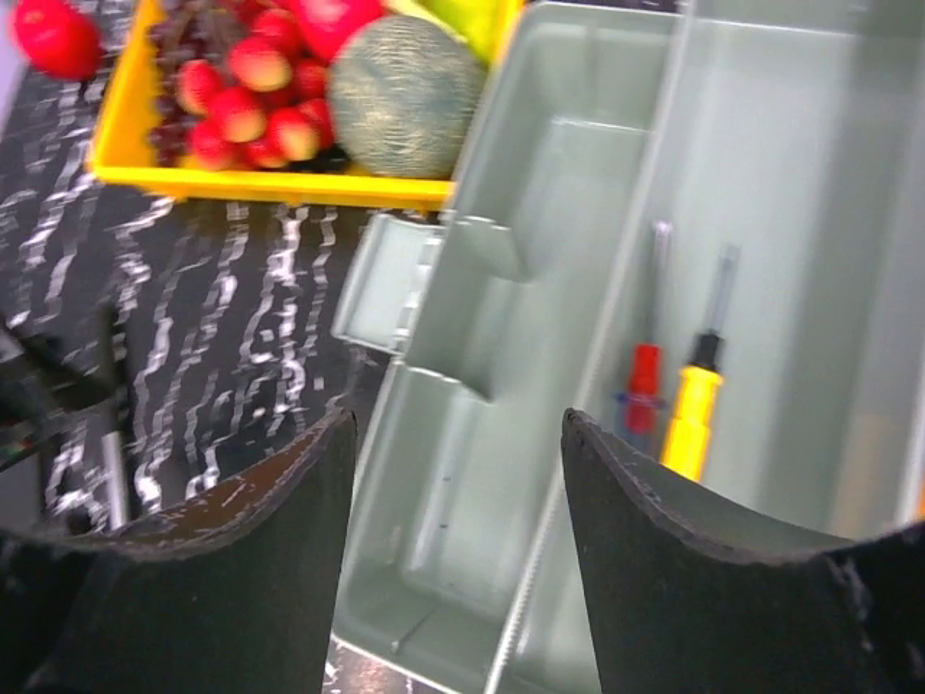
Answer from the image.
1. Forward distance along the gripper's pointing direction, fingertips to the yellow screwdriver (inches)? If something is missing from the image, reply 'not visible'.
2.4 in.
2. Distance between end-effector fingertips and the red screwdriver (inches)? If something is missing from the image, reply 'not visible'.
5.7 in.
